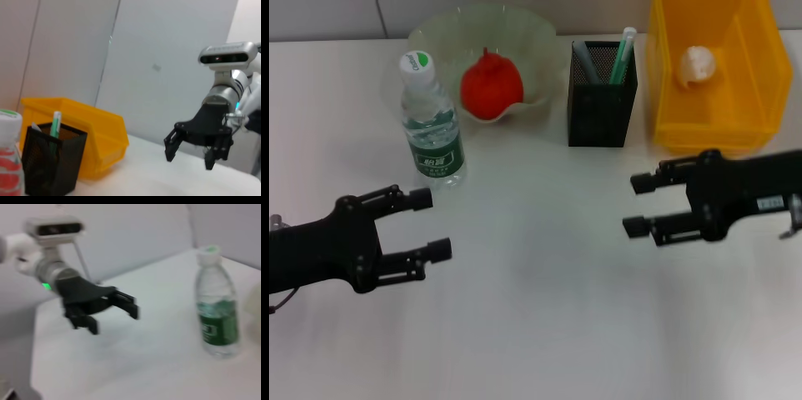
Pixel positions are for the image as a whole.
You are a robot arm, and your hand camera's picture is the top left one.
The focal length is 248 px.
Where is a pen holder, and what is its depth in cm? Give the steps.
Location: (51, 163)
Edge pixels: (22, 153), (80, 164)
Size in pixels = sqrt((80 - 22)^2 + (164 - 153)^2) = 59 px
Physical size ≈ 9.6 cm
Distance from the camera = focal length * physical size / size in pixels = 248 * 9.6 / 59 = 40.4 cm
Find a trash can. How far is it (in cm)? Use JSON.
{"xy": [93, 138], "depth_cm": 46.2}
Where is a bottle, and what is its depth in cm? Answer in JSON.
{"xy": [10, 159], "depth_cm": 21.0}
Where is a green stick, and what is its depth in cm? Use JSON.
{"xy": [55, 126], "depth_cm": 44.3}
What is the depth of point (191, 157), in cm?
80.1
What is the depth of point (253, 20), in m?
1.986
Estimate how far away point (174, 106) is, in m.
0.876
